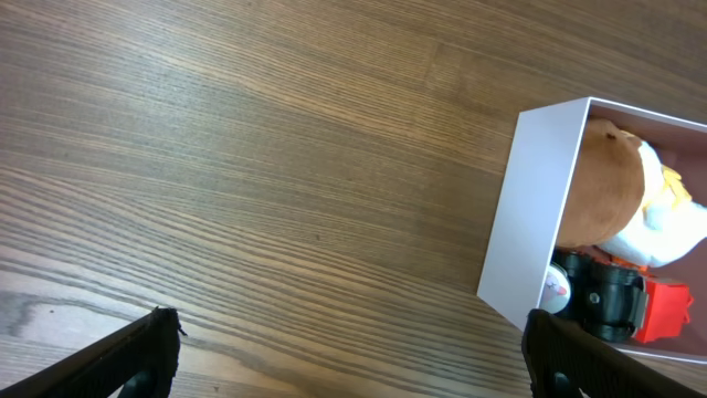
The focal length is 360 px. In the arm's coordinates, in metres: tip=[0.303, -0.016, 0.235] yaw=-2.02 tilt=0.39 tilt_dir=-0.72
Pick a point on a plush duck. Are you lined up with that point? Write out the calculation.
Plush duck: at (664, 231)
Going straight down, the gripper lands at: (324, 213)
Gap right in the image ≈ 0.294 m
Gap up in the image ≈ -0.009 m
Image right, in the arm's axes = (cos(yaw), sin(yaw)) = (cos(-2.02), sin(-2.02)) = (-0.434, -0.901)
Image up, in the arm's axes = (-sin(yaw), cos(yaw)) = (0.901, -0.434)
Move = gap right * image right + gap up * image up = 0.294 * (-0.434, -0.901) + (-0.009) * (0.901, -0.434) = (-0.136, -0.261) m
Goal = tip + move = (0.303, -0.016) + (-0.136, -0.261) = (0.167, -0.277) m
Length of the move = sqrt((-0.136)^2 + (-0.261)^2) = 0.294 m
Lined up (within 0.02 m)? 0.294 >= 0.02, so no
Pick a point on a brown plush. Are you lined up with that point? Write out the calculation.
Brown plush: at (604, 197)
Going straight down, the gripper lands at: (324, 213)
Gap right in the image ≈ 0.218 m
Gap up in the image ≈ 0.022 m
Image right, in the arm's axes = (cos(yaw), sin(yaw)) = (cos(-2.02), sin(-2.02)) = (-0.434, -0.901)
Image up, in the arm's axes = (-sin(yaw), cos(yaw)) = (0.901, -0.434)
Move = gap right * image right + gap up * image up = 0.218 * (-0.434, -0.901) + 0.022 * (0.901, -0.434) = (-0.075, -0.206) m
Goal = tip + move = (0.303, -0.016) + (-0.075, -0.206) = (0.228, -0.222) m
Length of the move = sqrt((-0.075)^2 + (-0.206)^2) = 0.219 m
Lined up (within 0.02 m)? 0.219 >= 0.02, so no
